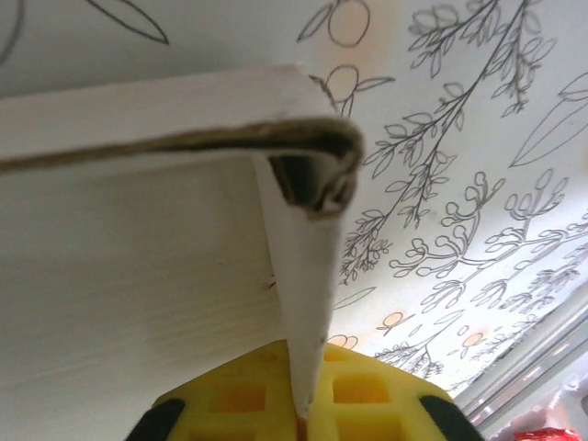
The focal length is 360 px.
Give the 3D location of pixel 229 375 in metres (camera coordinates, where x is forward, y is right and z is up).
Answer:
(0.072, -0.014, -0.031)

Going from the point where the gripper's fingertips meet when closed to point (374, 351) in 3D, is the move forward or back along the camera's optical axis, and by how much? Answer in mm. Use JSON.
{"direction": "forward", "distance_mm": 30}

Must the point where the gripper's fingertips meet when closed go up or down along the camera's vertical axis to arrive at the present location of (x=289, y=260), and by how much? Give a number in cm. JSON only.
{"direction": "up", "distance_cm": 2.9}

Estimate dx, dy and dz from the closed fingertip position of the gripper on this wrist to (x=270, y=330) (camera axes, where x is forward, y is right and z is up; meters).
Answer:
(0.001, -0.008, 0.007)

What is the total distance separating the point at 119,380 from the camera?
0.088 m

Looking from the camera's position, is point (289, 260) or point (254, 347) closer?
point (289, 260)

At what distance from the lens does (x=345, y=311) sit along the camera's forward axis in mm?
102

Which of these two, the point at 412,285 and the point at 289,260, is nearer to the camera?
the point at 289,260

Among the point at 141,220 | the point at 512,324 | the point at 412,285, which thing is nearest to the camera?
the point at 141,220

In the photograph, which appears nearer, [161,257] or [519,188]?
[161,257]

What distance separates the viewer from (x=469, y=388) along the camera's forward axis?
7.37 inches

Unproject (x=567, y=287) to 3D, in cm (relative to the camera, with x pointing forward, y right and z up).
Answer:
(14.3, 10.9, -2.7)

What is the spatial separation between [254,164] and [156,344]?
5.1 centimetres

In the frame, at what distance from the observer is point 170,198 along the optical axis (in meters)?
0.062

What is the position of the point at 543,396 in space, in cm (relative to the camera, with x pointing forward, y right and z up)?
(25.2, 17.5, -12.5)

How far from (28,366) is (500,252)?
0.410 feet

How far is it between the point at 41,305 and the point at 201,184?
1.52 inches

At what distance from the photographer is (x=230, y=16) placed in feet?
0.156

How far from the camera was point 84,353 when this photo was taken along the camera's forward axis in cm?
7.8

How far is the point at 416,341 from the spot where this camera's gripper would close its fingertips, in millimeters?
56

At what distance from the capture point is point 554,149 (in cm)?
8.6

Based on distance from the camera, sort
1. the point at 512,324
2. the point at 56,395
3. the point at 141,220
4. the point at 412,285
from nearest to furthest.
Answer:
the point at 141,220 → the point at 56,395 → the point at 412,285 → the point at 512,324

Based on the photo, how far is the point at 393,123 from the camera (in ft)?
0.218

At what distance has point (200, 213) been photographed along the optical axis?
0.065 metres

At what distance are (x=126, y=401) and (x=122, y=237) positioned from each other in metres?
0.056

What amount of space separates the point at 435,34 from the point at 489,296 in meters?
0.098
